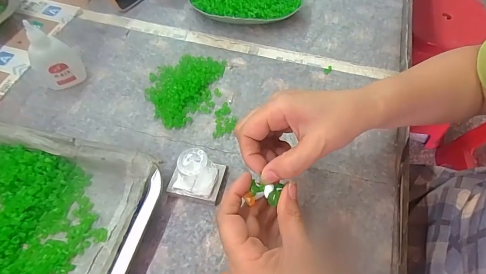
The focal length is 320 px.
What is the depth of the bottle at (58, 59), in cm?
36.2
